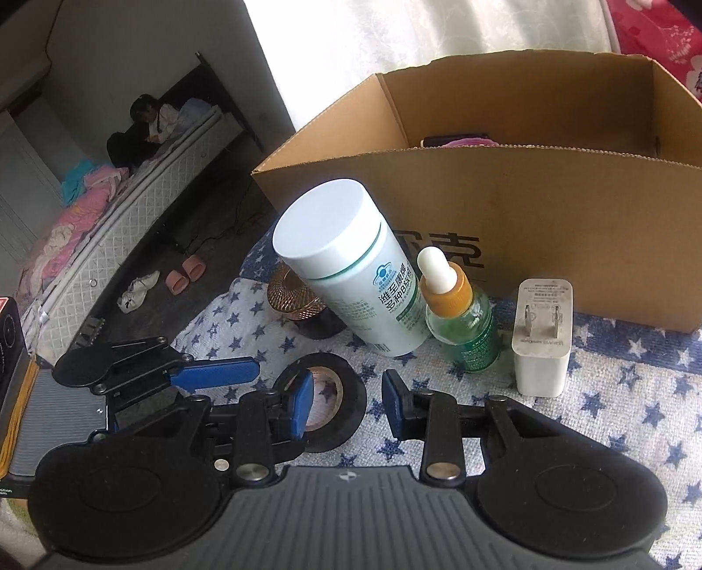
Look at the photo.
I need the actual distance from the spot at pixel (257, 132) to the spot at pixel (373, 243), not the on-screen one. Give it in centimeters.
234.7
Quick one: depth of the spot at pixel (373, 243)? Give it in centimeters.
14.0
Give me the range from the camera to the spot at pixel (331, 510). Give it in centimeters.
4.5
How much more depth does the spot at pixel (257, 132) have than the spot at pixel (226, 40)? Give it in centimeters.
58.2
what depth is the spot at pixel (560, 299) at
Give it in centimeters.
12.4
